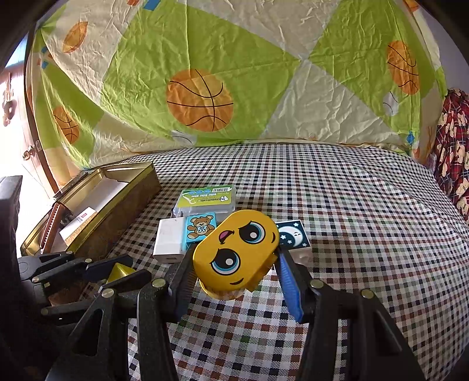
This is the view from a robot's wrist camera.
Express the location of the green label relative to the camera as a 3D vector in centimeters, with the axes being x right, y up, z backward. (-2.2, 0.9, -22.6)
